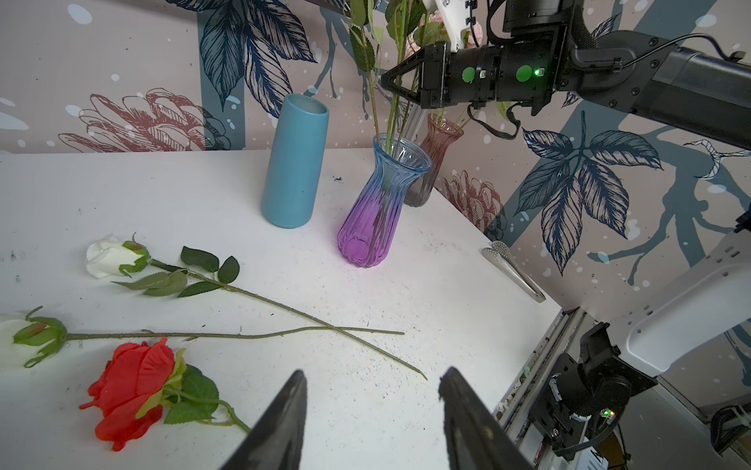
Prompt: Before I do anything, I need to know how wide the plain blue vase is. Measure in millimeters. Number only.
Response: 84

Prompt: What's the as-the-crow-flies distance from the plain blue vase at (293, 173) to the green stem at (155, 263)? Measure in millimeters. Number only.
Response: 231

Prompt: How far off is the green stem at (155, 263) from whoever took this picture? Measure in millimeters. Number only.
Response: 374

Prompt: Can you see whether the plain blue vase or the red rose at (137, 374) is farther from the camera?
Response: plain blue vase

